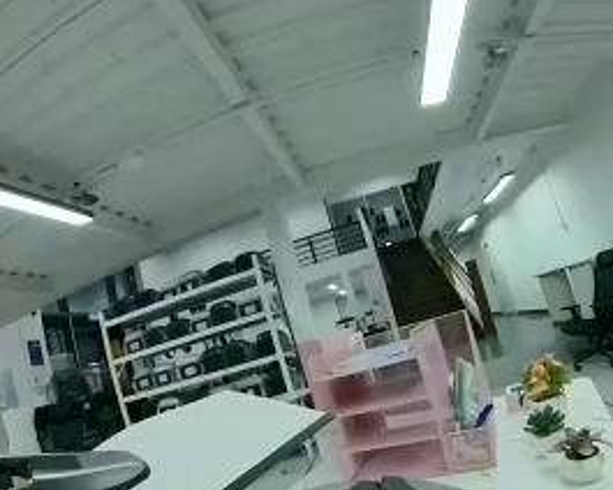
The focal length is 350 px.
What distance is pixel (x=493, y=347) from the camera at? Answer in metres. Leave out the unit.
3.61
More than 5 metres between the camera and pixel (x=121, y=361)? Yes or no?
No.
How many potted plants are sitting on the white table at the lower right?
There are three potted plants.
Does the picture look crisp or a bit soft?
A bit soft and blurry
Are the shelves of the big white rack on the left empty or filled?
Filled with dark items
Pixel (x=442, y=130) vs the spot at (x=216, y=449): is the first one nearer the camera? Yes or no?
No.
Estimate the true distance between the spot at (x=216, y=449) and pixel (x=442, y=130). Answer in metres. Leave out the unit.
3.89
